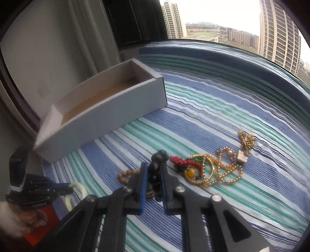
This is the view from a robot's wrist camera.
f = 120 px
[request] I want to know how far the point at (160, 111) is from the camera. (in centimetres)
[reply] 29.8 centimetres
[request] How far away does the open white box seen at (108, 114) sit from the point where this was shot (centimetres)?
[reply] 24.5 centimetres
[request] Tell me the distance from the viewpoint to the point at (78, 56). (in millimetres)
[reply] 680 millimetres
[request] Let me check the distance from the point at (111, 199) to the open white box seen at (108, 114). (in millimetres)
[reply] 211 millimetres
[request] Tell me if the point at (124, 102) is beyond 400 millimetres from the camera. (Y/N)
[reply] N
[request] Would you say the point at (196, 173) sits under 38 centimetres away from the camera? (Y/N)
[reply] Y
